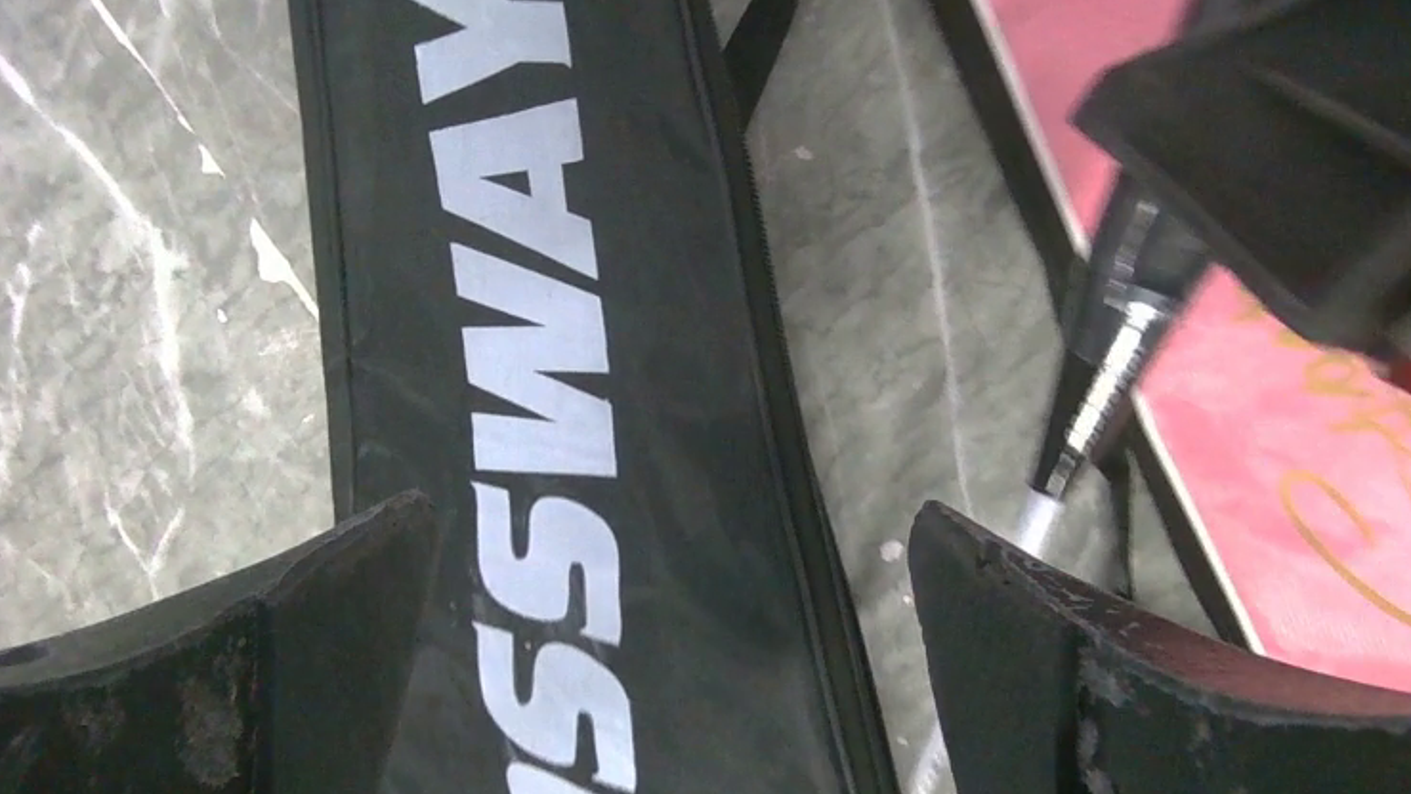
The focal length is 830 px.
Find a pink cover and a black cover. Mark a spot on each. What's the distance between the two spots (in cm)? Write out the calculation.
Pink cover: pixel (1356, 512), depth ≈ 23.3 cm
Black cover: pixel (642, 623), depth ≈ 27.2 cm
Offset across the image ≈ 21.1 cm
Depth offset = 27.2 − 23.3 = 3.9 cm
Total distance = √(offset across the image² + depth offset²) = √(21.1² + 3.9²) = 21.5 cm
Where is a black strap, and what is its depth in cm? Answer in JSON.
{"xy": [758, 35], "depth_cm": 25.1}
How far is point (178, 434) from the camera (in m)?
0.285
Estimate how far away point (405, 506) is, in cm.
13.4
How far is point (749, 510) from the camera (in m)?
0.265
